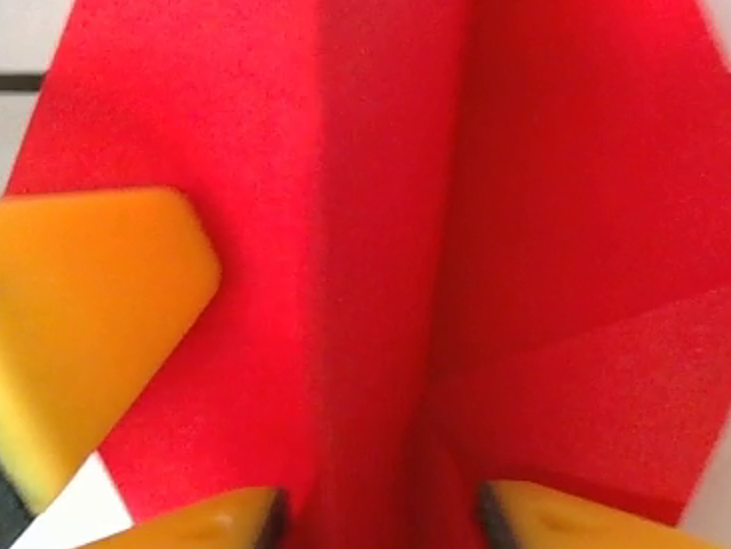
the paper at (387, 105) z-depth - 9.5cm
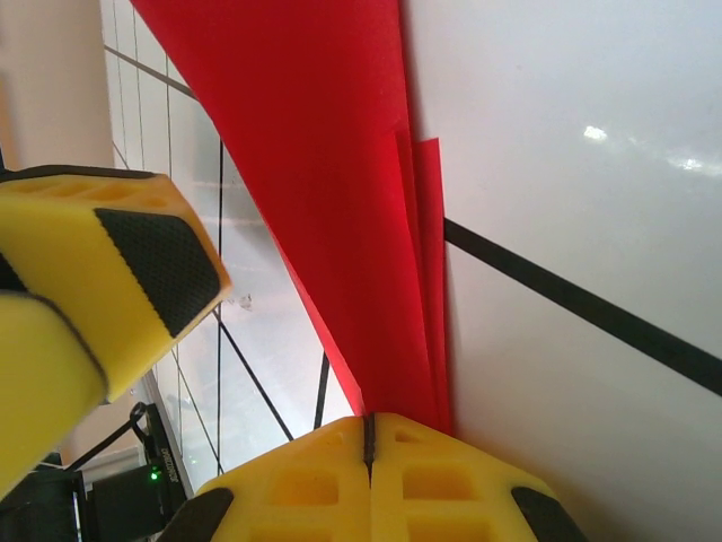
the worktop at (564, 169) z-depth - 6.2cm
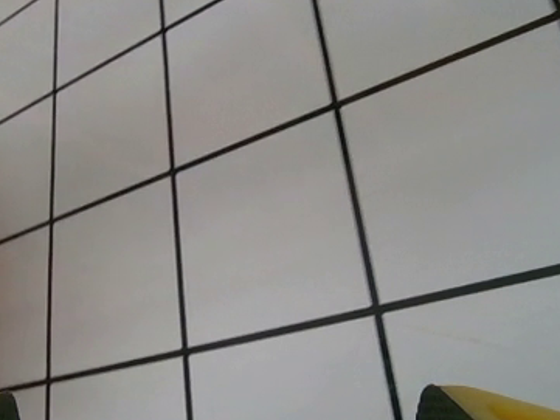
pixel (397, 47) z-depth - 29.2cm
